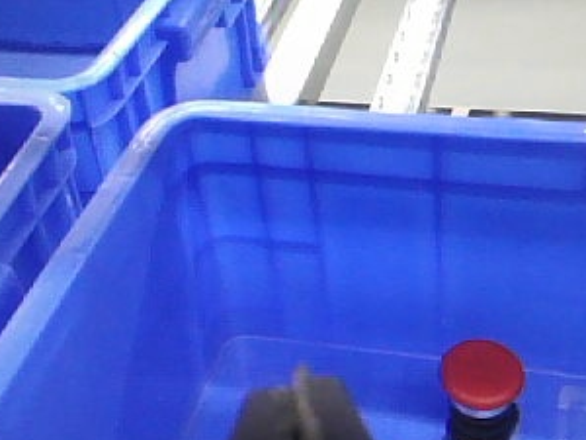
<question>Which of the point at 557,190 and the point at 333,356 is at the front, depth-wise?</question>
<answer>point at 557,190</answer>
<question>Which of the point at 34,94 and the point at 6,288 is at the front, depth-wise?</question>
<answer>point at 6,288</answer>
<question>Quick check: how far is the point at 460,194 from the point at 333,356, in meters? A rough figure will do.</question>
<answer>0.14</answer>
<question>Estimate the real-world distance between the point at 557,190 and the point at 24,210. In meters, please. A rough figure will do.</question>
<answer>0.25</answer>
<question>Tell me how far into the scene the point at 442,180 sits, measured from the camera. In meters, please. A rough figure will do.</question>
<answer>0.47</answer>
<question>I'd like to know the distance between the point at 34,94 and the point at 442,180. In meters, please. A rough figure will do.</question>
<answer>0.22</answer>
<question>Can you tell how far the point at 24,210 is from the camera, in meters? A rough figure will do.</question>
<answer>0.46</answer>
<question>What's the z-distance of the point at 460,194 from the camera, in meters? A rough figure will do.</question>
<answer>0.47</answer>
